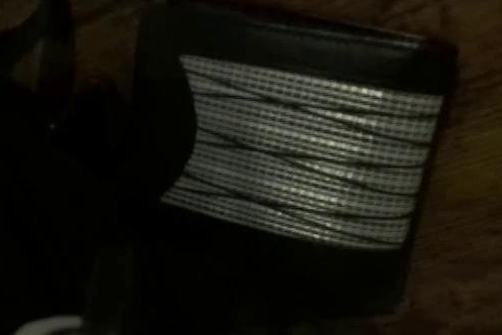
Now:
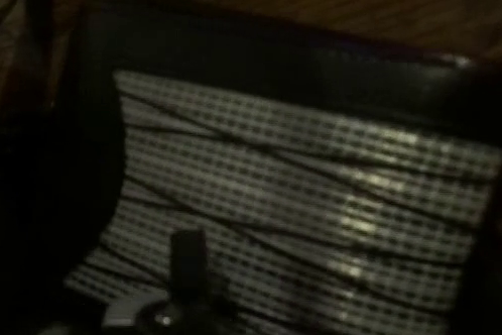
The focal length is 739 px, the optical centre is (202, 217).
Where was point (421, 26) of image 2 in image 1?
[340, 2]
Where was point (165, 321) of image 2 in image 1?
on the gripper
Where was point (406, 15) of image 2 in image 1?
out of view
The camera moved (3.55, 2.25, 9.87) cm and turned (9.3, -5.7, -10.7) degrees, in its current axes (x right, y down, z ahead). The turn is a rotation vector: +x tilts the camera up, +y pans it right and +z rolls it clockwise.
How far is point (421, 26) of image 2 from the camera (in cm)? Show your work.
In image 1: (340, 2)
Lens distortion: small
Corrected for the turn = (340, 2) rotated by (-9.3, 5.7, 10.7) degrees = (439, 159)
Shift in y = 159 - 26 = 133 px
Pixels from centre = 159 - 217 = -58 px
Depth = (focal length * move down - pixels from centre * move ahead) / shift = (739 * 2.25 - (-58) * 9.87) / 133 = (1662.75 - (-572.46)) / 133 = 2235.21 / 133 = 16.8 cm
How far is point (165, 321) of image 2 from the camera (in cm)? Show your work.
In image 1: it moves with the camera, so can't triangulate
Depth: about 12.2 cm
